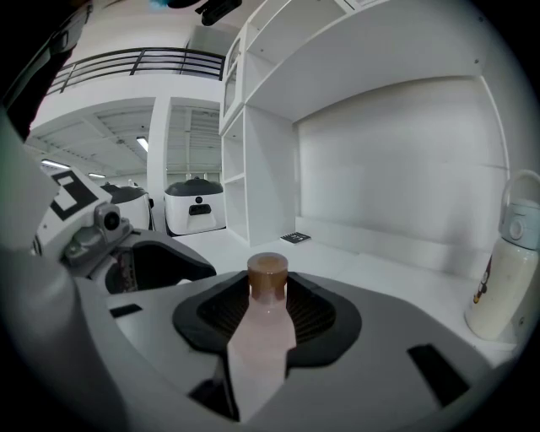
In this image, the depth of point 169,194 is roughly 0.82 m.
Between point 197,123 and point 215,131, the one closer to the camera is point 197,123.
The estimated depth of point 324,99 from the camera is 0.32 m.
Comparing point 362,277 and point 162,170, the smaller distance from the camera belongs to point 362,277.
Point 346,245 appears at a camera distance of 0.37 m.
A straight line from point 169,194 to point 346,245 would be 1.13 m long.
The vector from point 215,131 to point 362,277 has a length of 3.55 m.
